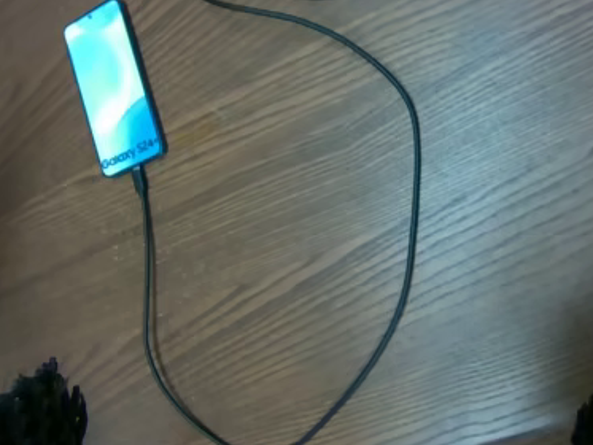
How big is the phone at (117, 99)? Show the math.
Actual size ≈ 15.6 cm
Opposite edges: (92, 11), (136, 165)
Size in pixels = √((136 - 92)² + (165 - 11)²) = 160 px
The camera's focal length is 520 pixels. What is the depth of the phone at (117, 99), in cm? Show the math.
Distance from the camera = focal length × actual size / size in pixels = 520 × 15.6 / 160 = 50.7 cm
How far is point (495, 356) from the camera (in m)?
0.390
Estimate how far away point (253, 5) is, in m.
0.442
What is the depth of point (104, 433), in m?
0.518
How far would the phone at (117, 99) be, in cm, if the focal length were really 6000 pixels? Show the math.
Distance from the camera = focal length × actual size / size in pixels = 6000 × 15.6 / 160 = 585.0 cm
